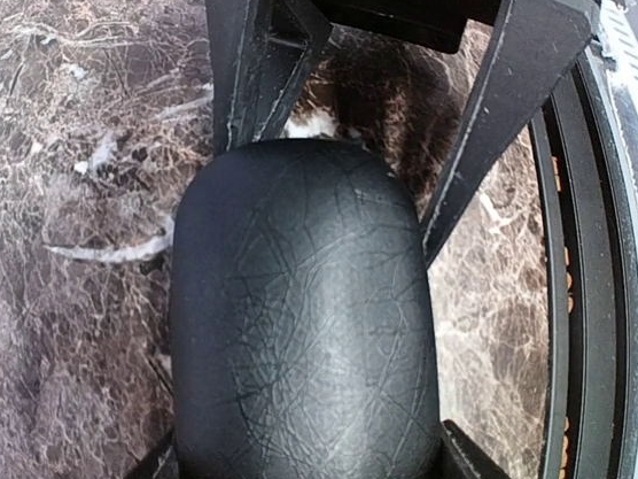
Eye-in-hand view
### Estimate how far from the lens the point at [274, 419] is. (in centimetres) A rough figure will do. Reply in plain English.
The distance from the camera to the point at [274, 419] comes out to 7 cm.

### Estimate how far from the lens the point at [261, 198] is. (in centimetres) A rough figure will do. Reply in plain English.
The distance from the camera to the point at [261, 198] comes out to 8 cm.

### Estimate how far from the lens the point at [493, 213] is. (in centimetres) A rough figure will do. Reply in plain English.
The distance from the camera to the point at [493, 213] comes out to 14 cm.

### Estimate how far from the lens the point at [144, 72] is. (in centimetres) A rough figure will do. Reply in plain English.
The distance from the camera to the point at [144, 72] comes out to 13 cm.

